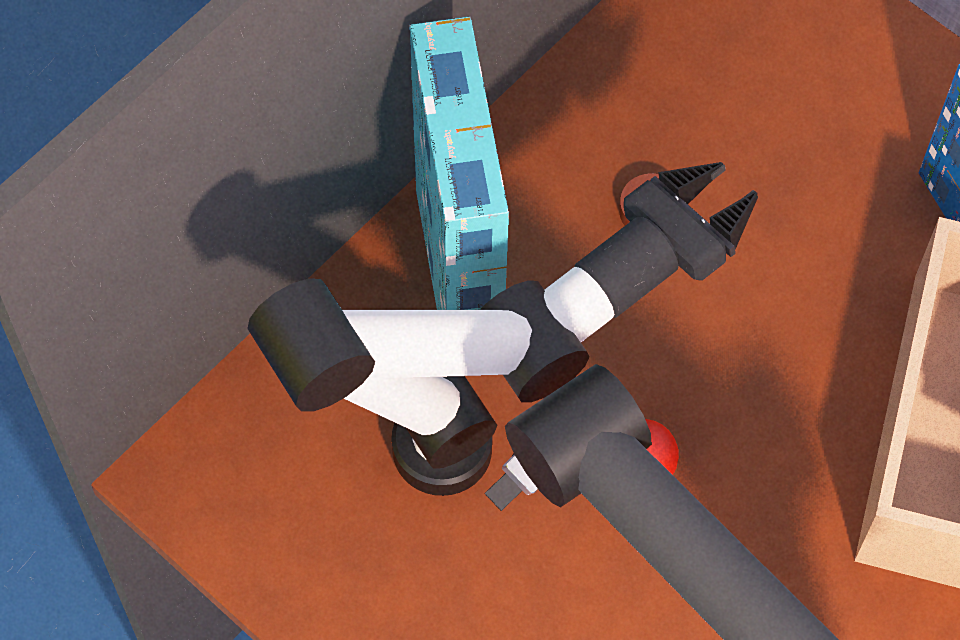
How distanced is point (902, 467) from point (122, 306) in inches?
28.82

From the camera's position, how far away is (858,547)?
2075 millimetres

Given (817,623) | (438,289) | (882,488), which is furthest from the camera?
(438,289)

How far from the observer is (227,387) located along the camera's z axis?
7.053 ft

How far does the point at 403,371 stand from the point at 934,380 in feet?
1.96

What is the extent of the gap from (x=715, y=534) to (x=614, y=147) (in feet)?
2.25

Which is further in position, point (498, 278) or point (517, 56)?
point (517, 56)

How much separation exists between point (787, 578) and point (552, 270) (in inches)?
14.70

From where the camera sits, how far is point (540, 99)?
7.496ft

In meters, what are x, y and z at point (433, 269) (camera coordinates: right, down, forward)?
(-0.043, -0.047, 2.145)

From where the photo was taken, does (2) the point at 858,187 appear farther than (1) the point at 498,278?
Yes

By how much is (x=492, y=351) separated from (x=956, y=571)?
490 mm

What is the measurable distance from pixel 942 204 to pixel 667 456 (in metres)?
0.40

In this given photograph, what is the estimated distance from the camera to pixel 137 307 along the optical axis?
1937 mm

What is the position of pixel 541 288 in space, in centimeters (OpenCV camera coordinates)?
(5.2, -2.6, 192.8)

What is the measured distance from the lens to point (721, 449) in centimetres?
212.6

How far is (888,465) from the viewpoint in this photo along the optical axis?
1.99 m

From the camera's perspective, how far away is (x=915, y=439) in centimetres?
212.9

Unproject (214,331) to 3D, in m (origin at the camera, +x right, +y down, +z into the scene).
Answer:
(-0.243, 0.011, 2.103)

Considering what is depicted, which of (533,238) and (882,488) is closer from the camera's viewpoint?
(882,488)

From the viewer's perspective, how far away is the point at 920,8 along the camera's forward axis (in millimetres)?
2441

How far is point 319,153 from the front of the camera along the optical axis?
202.7 centimetres

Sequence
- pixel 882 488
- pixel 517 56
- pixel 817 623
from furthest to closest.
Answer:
pixel 517 56
pixel 882 488
pixel 817 623
